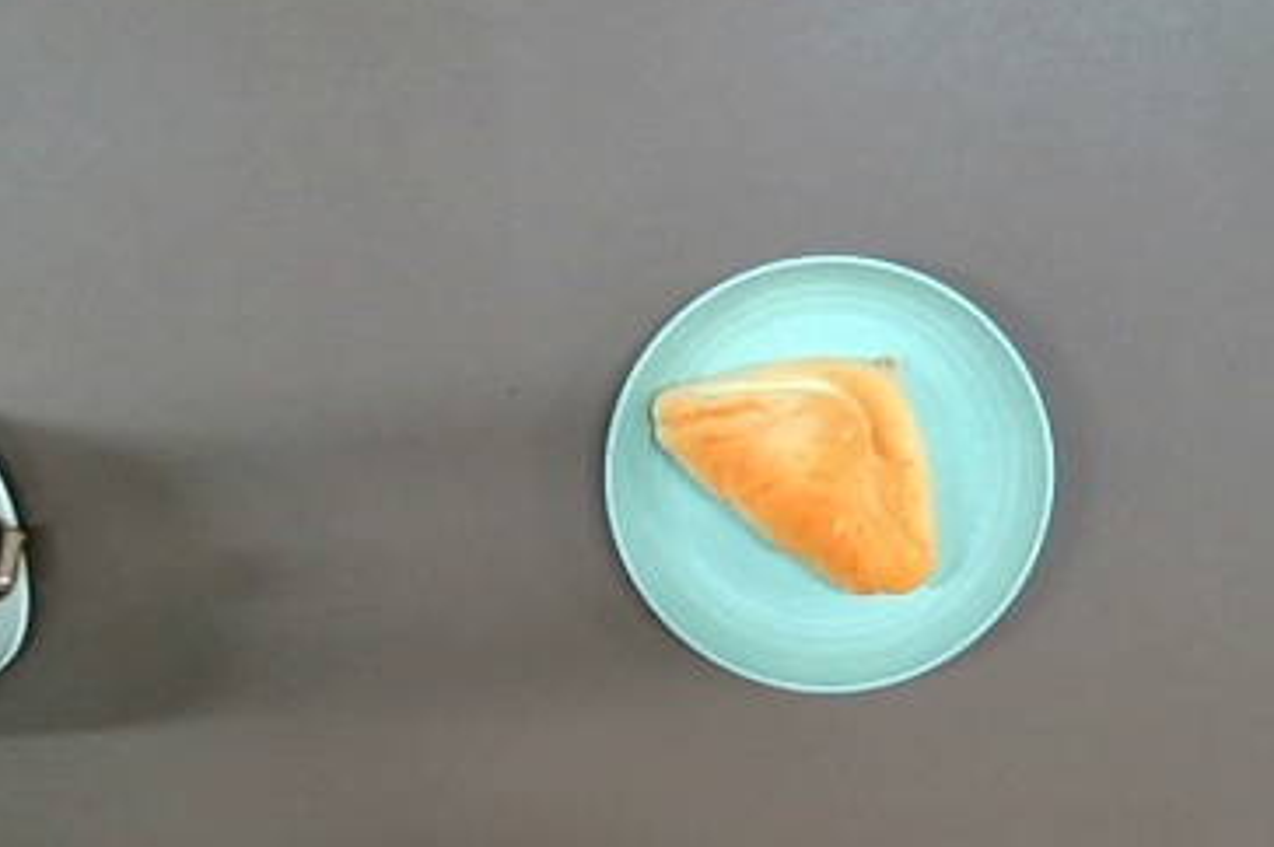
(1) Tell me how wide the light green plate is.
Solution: 20.0 cm
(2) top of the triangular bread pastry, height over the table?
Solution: 4.1 cm
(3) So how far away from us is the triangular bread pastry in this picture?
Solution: 58.1 cm
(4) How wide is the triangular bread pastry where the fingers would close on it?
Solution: 10.3 cm
